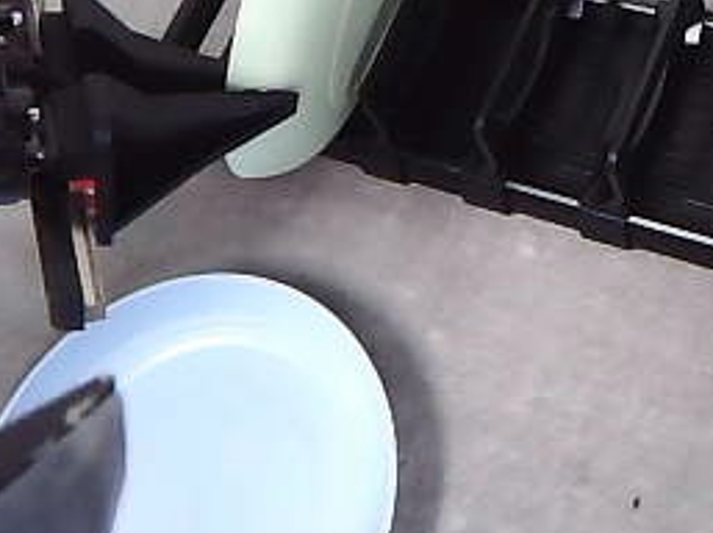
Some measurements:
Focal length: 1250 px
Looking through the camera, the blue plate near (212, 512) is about 570 millimeters away.
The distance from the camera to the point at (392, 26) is 554 millimeters.
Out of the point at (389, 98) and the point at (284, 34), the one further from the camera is the point at (389, 98).
